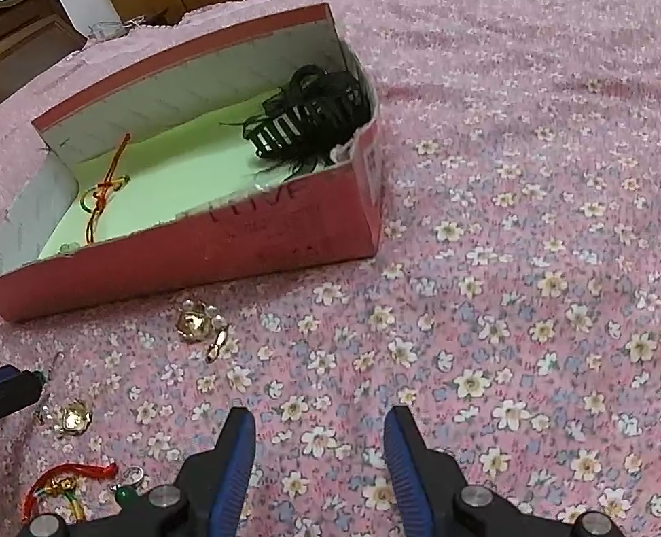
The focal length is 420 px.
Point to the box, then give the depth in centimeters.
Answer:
(248,249), 19.1 centimeters

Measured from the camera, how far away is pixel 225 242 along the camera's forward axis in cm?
18.6

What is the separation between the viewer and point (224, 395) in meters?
0.17

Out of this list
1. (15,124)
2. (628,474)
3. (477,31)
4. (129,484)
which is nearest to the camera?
(628,474)

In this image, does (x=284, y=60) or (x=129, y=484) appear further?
(x=284, y=60)

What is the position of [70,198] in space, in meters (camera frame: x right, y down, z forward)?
(-0.243, -0.072, 0.336)

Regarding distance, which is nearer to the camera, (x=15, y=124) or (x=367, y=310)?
(x=367, y=310)

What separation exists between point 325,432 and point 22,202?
0.32 m

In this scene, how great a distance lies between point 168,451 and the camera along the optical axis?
15.3 centimetres

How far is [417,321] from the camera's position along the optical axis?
0.16 m

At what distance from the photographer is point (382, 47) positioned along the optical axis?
1.126 ft

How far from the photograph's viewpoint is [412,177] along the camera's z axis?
213mm

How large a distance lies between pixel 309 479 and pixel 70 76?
3.789 feet

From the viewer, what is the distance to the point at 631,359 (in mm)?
123

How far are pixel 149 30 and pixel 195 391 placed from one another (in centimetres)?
142.6

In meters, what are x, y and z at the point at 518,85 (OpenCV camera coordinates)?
(0.129, -0.129, 0.248)

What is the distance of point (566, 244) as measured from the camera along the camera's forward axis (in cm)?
15.9

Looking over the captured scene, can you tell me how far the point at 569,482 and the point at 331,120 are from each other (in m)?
0.22
